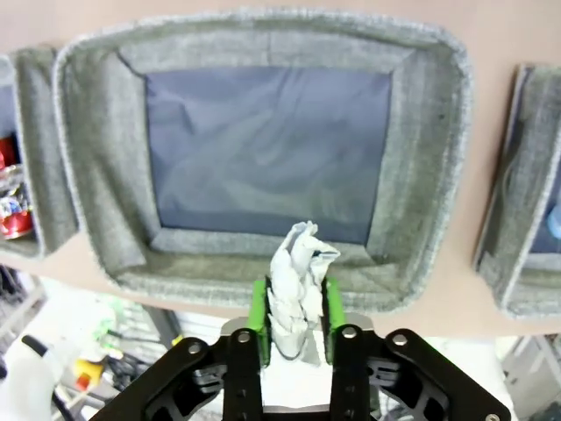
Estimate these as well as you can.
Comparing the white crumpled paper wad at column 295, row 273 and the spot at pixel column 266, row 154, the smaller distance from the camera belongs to the white crumpled paper wad at column 295, row 273.
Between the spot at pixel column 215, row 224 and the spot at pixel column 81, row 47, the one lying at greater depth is the spot at pixel column 215, row 224.
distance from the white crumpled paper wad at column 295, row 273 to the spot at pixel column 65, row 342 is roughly 58 cm
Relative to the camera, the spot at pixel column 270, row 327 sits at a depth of 12 cm.
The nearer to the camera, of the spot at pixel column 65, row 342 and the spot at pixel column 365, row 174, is the spot at pixel column 365, row 174.
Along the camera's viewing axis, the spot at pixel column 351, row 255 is 30 cm out.
